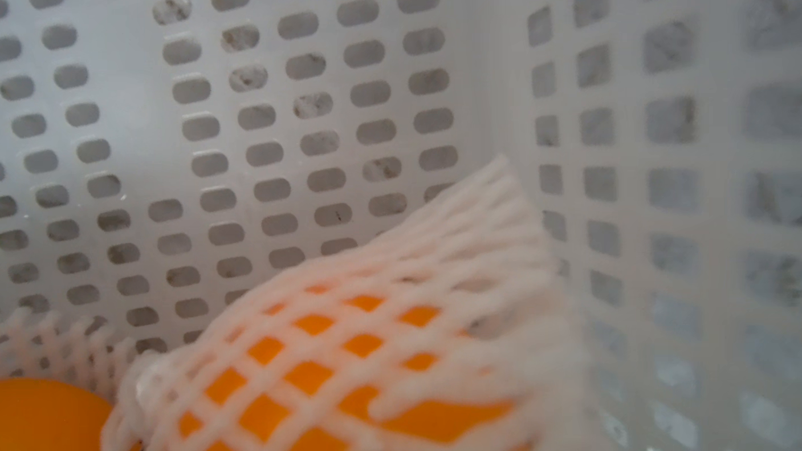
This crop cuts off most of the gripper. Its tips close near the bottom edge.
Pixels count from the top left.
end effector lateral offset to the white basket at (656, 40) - 4.7cm to the right
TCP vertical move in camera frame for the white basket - up
